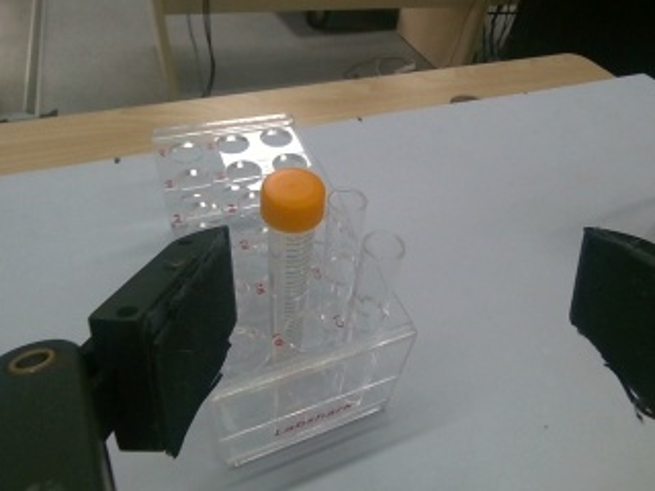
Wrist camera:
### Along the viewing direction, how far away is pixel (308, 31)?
I'd say 2.158 meters.

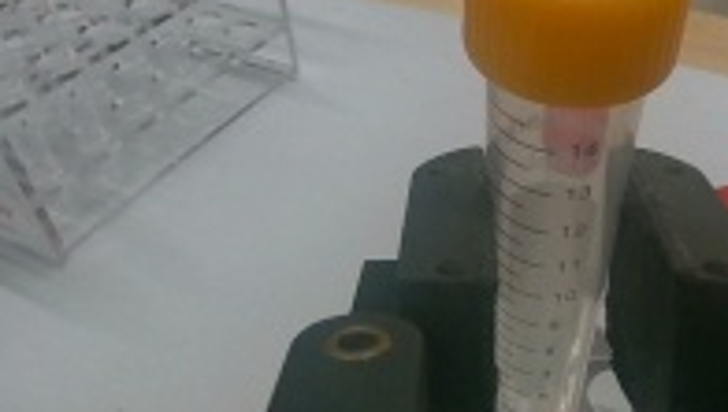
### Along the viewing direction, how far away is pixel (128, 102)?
I'd say 0.349 meters.

